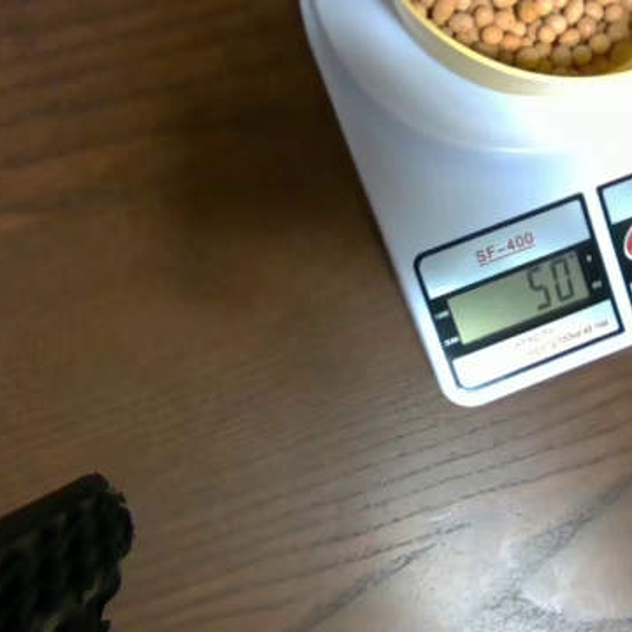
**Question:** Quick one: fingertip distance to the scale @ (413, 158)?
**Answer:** Roughly 5.6 in.

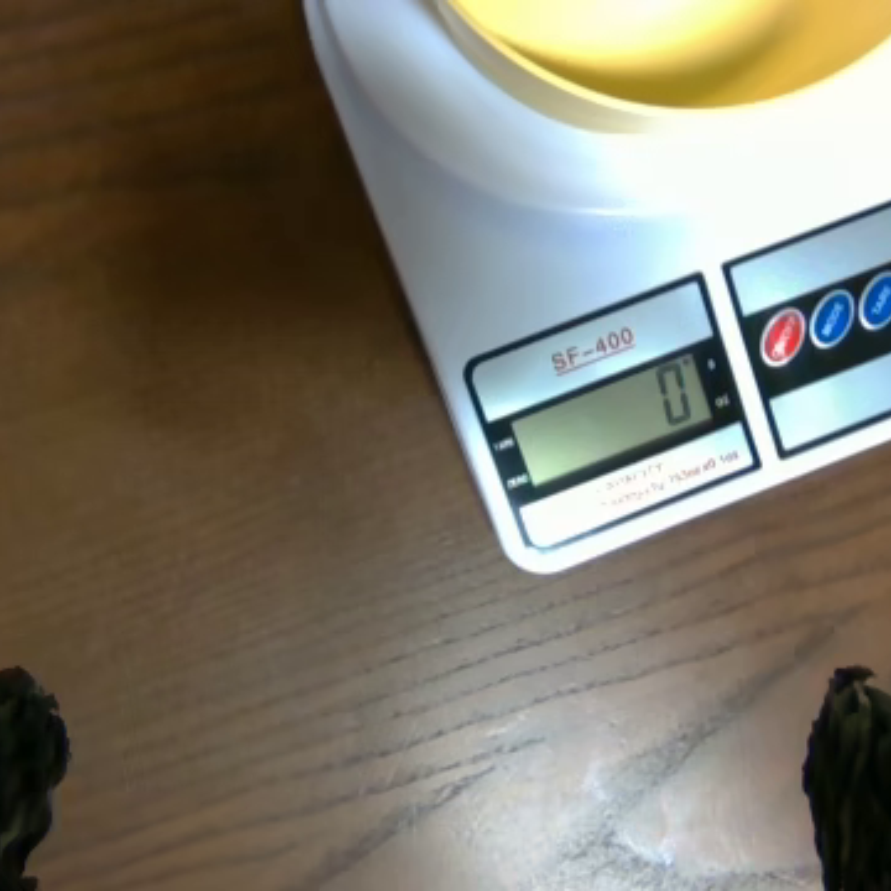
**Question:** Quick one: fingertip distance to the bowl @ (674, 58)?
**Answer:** Roughly 6.5 in.

